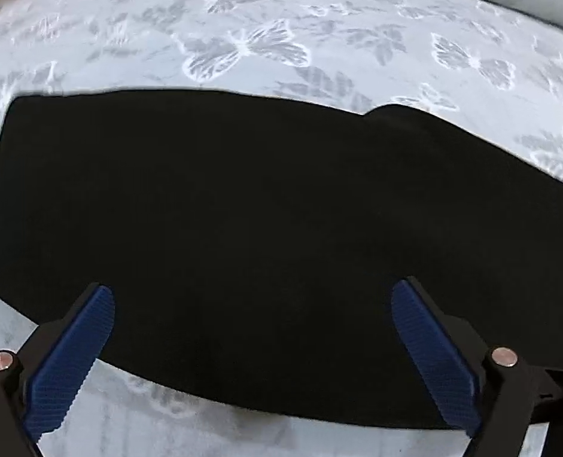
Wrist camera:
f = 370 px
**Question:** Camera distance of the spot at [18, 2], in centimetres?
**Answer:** Maybe 51.2 cm.

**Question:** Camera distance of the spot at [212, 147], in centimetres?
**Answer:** Maybe 23.4 cm.

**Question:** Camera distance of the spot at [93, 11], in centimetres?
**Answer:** Maybe 44.0 cm.

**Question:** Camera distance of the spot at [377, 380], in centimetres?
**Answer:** Maybe 16.0 cm.

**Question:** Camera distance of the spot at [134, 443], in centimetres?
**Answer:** Maybe 14.2 cm.

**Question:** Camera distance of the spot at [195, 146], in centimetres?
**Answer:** Maybe 23.4 cm.

